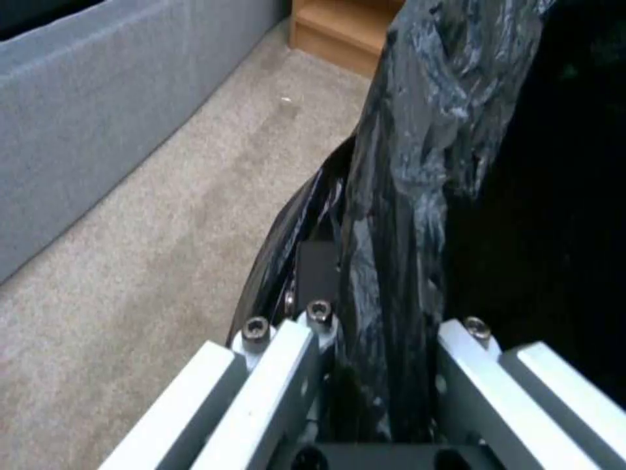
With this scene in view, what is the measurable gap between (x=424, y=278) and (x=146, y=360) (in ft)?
1.225

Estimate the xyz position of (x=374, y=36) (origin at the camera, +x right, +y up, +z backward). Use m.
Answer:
(0.159, 0.374, -0.801)

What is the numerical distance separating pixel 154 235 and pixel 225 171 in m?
0.149

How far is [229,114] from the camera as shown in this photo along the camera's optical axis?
647mm

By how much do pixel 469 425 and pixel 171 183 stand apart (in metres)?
0.529

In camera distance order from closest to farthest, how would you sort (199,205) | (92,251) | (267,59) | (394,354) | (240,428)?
(240,428) → (394,354) → (92,251) → (199,205) → (267,59)

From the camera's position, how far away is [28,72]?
34.5 cm

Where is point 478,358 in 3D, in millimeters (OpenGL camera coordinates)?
(43, -24, -82)

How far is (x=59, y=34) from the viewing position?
0.371 meters

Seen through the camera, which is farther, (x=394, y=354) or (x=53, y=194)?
(x=53, y=194)

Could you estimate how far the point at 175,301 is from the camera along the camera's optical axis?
1.355ft

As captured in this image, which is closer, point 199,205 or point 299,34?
point 199,205

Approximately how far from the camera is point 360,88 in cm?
79.1

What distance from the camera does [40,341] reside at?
359 mm

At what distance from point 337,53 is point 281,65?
0.150 meters

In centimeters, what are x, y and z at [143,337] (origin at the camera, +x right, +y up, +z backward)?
(-20.2, -9.4, -38.1)

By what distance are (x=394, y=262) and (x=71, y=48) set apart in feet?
1.503

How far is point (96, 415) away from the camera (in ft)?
1.081

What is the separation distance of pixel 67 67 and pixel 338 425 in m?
0.457

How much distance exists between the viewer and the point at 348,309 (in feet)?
0.311

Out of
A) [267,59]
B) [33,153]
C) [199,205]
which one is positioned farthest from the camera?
[267,59]

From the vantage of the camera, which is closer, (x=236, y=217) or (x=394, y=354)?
(x=394, y=354)

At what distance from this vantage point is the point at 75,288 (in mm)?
398
